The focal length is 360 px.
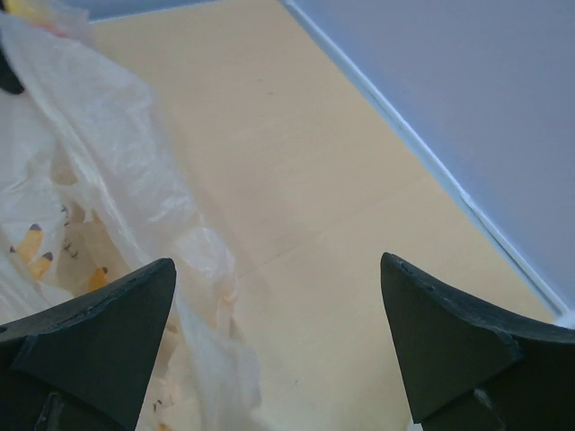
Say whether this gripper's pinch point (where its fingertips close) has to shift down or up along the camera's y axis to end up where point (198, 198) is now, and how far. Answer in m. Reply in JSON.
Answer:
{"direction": "up", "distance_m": 0.045}

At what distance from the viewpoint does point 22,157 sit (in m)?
0.24

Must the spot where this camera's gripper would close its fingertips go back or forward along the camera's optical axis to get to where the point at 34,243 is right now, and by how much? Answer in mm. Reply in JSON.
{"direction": "forward", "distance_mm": 89}

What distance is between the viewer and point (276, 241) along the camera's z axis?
46.8 cm

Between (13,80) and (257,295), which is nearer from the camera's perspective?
(13,80)

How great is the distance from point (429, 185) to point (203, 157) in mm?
353

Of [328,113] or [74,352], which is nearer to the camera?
[74,352]

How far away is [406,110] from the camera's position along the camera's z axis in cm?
61.7

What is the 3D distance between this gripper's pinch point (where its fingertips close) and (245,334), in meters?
0.28

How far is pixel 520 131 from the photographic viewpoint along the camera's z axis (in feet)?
1.55

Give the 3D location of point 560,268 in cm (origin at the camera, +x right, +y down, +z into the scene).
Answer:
(38.6, 7.1, 50.0)

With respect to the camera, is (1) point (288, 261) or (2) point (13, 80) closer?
(2) point (13, 80)

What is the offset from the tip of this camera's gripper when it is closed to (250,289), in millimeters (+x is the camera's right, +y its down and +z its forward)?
(-42, 68, 282)

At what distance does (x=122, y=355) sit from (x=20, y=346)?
4.1 centimetres

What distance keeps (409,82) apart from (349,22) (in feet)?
0.56

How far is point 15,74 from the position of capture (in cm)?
23.0

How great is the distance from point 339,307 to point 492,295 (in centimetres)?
22.9

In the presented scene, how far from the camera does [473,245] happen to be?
52.9cm

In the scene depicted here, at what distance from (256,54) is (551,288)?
0.61m

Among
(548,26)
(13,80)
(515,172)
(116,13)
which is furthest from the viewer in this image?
(116,13)

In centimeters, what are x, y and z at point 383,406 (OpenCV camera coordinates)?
(10.6, 21.3, 39.9)

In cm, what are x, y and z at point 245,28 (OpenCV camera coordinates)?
(-8.2, -35.6, 66.2)

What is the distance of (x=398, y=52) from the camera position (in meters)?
0.58

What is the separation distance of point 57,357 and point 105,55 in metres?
0.62

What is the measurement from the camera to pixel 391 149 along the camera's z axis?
0.59 metres

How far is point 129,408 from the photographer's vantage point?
0.11m

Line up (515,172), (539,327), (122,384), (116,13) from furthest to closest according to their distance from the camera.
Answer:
(116,13), (515,172), (122,384), (539,327)
